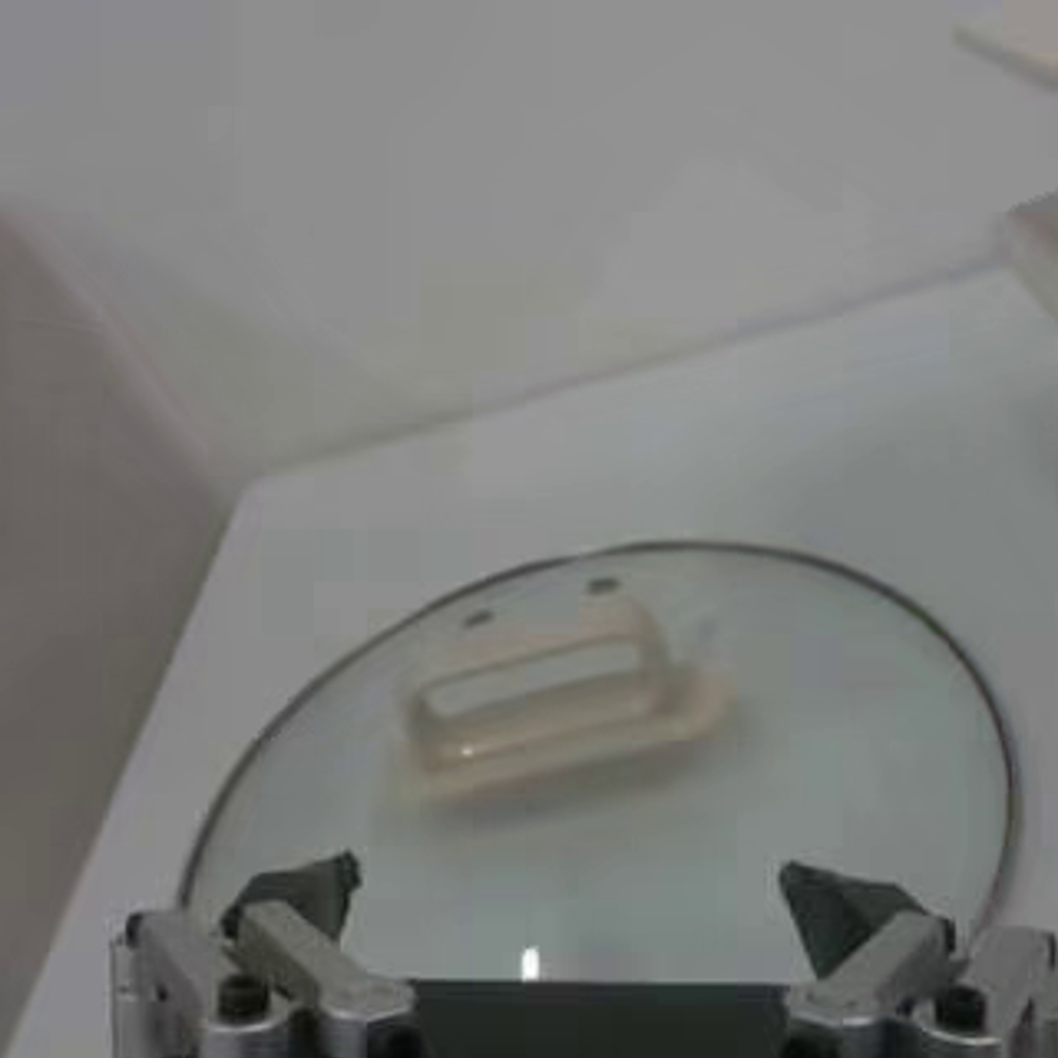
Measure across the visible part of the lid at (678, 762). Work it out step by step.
Physical size ≈ 29.1 cm
Endpoints: (243, 762), (1013, 762)
Apparent size = 1013 - 243 = 770 px
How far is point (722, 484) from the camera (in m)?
0.511
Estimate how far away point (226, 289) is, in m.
0.625
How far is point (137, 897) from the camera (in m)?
0.409
